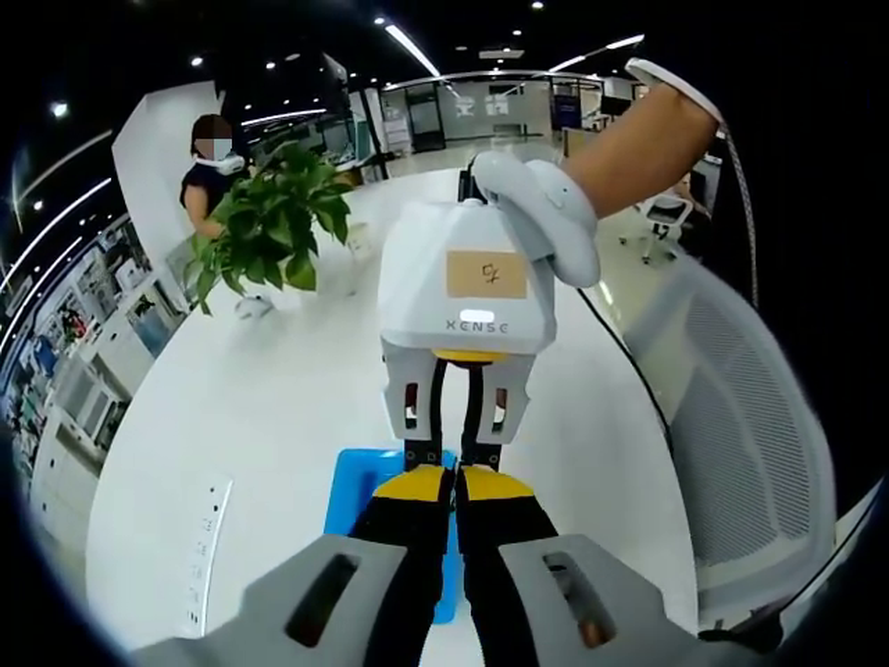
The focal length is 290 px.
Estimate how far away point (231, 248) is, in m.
0.40
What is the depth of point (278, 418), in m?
0.38
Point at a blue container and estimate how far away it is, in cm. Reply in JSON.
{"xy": [363, 468], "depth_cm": 29.1}
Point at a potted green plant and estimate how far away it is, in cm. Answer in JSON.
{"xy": [270, 211], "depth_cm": 38.4}
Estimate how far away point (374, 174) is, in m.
1.61
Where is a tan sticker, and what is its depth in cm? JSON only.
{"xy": [477, 274], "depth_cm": 8.9}
